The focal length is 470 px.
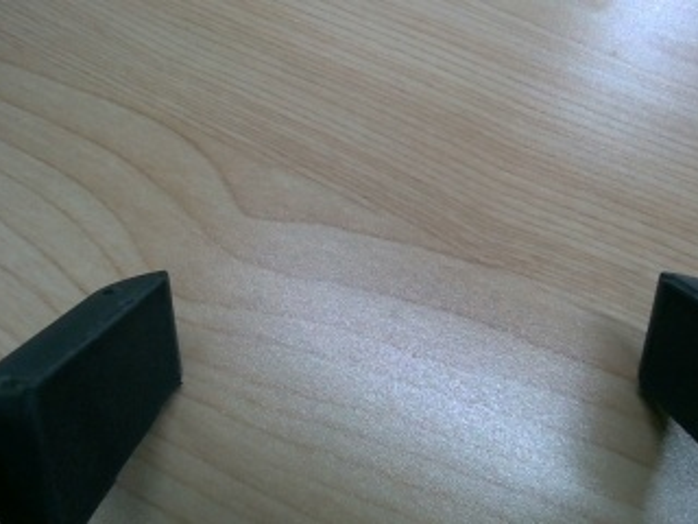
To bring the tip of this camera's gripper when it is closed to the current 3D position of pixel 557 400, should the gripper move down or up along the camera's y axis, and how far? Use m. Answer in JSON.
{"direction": "down", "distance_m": 0.020}

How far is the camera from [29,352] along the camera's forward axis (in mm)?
62

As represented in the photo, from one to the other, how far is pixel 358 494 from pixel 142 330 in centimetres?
5.0

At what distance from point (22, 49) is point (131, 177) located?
0.210 ft

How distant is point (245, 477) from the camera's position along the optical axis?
0.092 meters

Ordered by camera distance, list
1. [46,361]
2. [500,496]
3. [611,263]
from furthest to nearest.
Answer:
[611,263] → [500,496] → [46,361]

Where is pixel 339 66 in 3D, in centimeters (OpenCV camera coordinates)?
(-0.3, -5.7, 13.8)

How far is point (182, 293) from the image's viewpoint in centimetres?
10.9

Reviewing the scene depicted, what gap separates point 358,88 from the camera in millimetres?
135

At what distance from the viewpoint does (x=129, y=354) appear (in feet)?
0.241

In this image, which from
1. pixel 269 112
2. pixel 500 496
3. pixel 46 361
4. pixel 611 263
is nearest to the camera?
pixel 46 361

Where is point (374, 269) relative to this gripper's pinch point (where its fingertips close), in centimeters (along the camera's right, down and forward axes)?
(-0.7, -0.7, -0.1)

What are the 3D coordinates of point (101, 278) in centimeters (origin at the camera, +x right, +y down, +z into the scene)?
(-5.7, 0.4, 11.1)

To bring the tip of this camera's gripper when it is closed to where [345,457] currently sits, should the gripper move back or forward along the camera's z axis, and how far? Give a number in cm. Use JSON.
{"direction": "back", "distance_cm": 1.9}

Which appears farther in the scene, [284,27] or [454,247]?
[284,27]

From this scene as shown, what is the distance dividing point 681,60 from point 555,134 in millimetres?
51

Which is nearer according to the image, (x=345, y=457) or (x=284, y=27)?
(x=345, y=457)

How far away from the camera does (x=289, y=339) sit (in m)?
0.104

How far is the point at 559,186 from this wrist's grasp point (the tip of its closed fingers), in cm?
5.0

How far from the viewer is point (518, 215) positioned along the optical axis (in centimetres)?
11.6

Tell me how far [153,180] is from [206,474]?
73 mm

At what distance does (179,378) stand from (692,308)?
95 mm

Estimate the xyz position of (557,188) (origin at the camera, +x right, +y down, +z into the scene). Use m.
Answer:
(0.053, -0.019, 0.119)

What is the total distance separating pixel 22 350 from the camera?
2.47 inches

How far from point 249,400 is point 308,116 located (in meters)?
0.076

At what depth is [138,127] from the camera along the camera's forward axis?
0.428 feet
